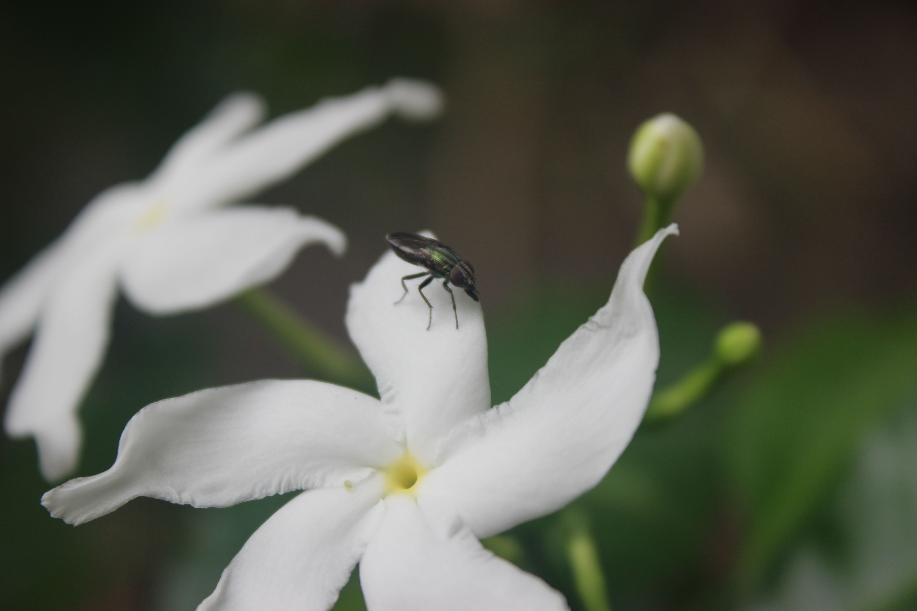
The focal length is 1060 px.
How far from the camera would you say the iridescent green fly at pixel [434, 267] is? Answer in cm. Just the number.
Answer: 6.3
The green stem at pixel [306, 340] vs the fly wing at pixel [423, 251]: is the first one farther from the camera? Answer yes or no.
Answer: yes
Range to the white flower petal at pixel [234, 449]? Answer in cm. Just the number.
Answer: 6.0
How far back from the lens is the flower bud at pixel [665, 157]? Answer in cm. Just the number.
Answer: 7.5
Along the viewing direction, how far away is the spot at [440, 352]? Answer in cm. Just the number.
Answer: 6.1
